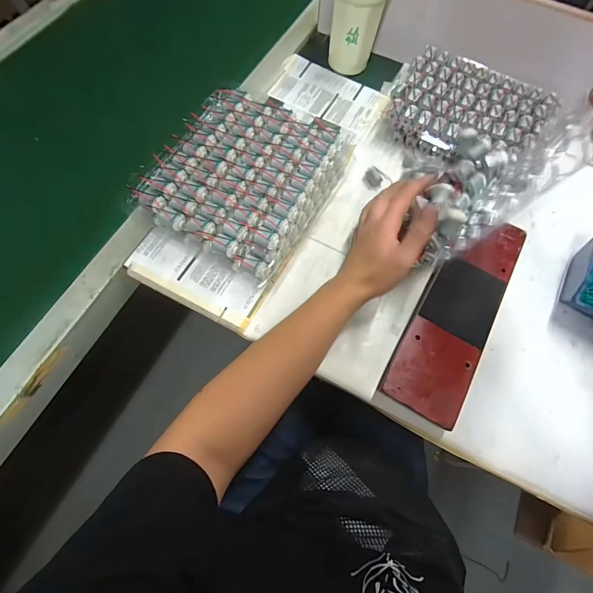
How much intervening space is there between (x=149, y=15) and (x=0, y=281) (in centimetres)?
90.3

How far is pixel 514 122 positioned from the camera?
1.607 feet

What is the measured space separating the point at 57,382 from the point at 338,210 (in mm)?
434

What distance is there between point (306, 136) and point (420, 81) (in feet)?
0.769

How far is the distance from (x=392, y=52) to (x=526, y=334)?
533 millimetres

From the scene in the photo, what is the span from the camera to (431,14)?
21.64 inches

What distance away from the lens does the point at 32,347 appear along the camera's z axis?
0.385 meters

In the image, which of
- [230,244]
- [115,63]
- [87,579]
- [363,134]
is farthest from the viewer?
[115,63]

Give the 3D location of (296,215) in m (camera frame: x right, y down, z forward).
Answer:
(0.000, -0.097, 0.395)

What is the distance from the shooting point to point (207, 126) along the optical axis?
1.420ft

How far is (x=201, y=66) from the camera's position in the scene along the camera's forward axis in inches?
46.90

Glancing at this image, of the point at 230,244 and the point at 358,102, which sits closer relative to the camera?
the point at 230,244

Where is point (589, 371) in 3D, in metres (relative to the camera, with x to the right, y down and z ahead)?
(0.357, 0.091, 0.403)

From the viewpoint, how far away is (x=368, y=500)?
358 millimetres

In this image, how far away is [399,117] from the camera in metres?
0.497

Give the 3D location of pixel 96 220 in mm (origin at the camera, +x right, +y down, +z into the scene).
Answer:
(-589, -225, 973)

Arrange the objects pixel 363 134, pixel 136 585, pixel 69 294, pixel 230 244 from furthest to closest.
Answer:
pixel 363 134
pixel 69 294
pixel 230 244
pixel 136 585

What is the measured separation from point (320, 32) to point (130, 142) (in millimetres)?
754

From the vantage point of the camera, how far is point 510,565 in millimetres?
970

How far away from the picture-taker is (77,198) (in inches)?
35.48

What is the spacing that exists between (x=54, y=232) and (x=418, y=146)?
2.833 ft

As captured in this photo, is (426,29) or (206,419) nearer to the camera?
(206,419)

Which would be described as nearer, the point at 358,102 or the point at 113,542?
the point at 113,542
